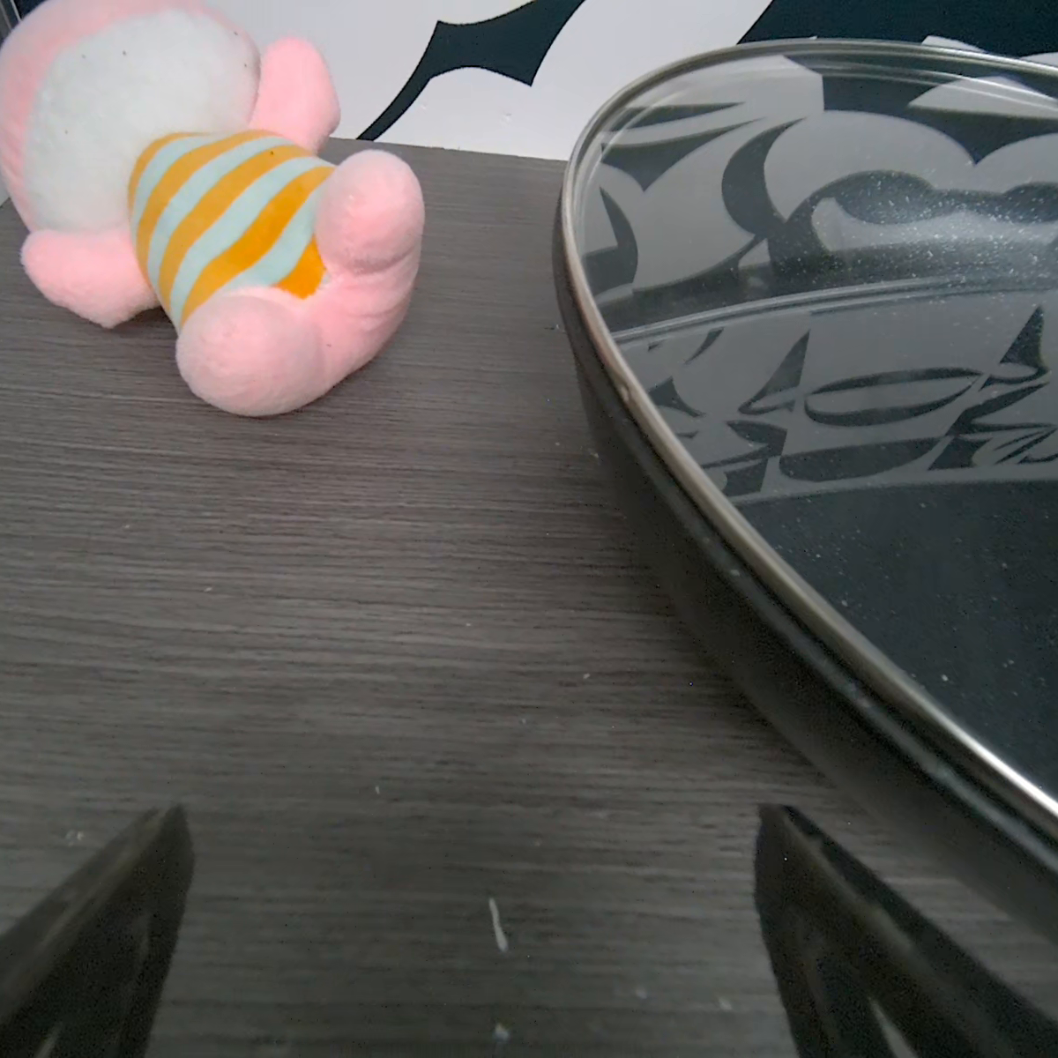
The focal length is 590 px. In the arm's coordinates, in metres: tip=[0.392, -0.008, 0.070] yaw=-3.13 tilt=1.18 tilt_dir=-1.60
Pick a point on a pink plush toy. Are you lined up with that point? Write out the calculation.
Pink plush toy: pixel (219, 229)
Spot straight below the gripper: (441, 906)
Gap right in the picture ~ -0.077 m
Gap up in the picture ~ 0.164 m
Picture right, in the arm's axes = (cos(yaw), sin(yaw)) = (cos(-3.13), sin(-3.13)) = (-1.000, -0.012)
Picture up, in the arm's axes = (-sin(yaw), cos(yaw)) = (0.012, -1.000)
Move = gap right * picture right + gap up * picture up = -0.077 * (-1.000, -0.012) + 0.164 * (0.012, -1.000) = (0.079, -0.163) m
Target = tip + move = (0.392, -0.008) + (0.079, -0.163) = (0.471, -0.171) m
Length of the move = sqrt(0.079**2 + (-0.163)**2) = 0.181 m
Lined up (within 0.02 m)? 0.181 >= 0.02, so no
